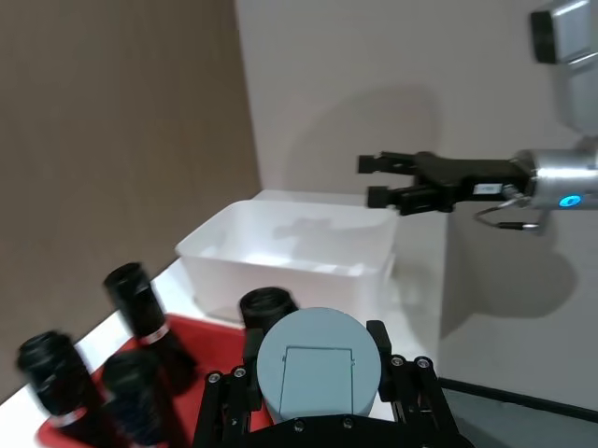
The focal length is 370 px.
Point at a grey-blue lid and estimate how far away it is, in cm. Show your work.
Position in the image: (318, 367)
Edges: (256, 368), (380, 358)
Size in pixels = √((380 − 256)² + (368 − 358)²) = 124 px
Physical size ≈ 5.2 cm
Distance = focal length × physical size ÷ size in pixels = 370 × 5.2 ÷ 124 = 15.5 cm
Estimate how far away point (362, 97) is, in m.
0.831
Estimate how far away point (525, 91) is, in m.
0.725
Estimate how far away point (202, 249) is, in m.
0.577
